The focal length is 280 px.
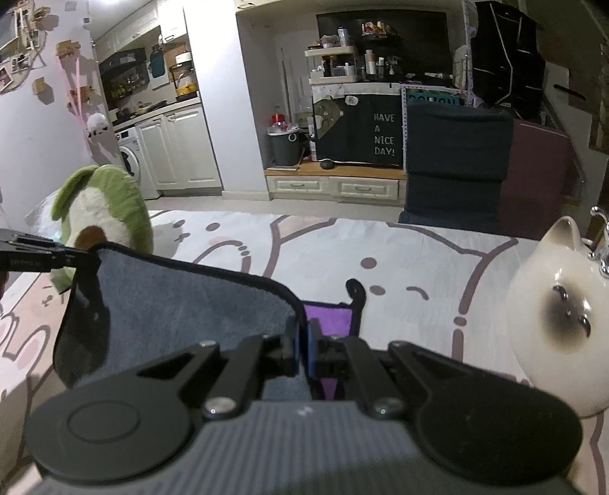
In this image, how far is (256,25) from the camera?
155.2cm

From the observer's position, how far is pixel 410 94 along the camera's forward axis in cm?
144.3

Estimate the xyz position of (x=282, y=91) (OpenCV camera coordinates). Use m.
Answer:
(-0.181, -1.373, 2.048)

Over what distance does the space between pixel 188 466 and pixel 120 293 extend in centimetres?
23.1

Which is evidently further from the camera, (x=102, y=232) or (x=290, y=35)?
(x=290, y=35)

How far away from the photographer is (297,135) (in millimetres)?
1975

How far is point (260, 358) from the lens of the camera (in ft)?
0.28

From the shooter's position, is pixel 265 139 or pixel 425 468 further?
pixel 265 139

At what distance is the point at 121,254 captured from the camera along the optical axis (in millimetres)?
224

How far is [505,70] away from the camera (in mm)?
1010

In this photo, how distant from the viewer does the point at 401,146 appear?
1.69 meters

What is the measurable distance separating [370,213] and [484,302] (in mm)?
1674

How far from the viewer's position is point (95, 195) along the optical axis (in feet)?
1.07

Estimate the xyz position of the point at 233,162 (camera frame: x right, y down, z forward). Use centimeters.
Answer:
(-56.9, -76.2, 212.2)

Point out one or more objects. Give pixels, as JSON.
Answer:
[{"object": "white ceramic cat", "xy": [560, 316]}]

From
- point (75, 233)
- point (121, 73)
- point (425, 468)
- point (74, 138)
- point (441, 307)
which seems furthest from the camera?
point (121, 73)

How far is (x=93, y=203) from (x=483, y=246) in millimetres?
554

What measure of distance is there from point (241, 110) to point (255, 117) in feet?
0.40
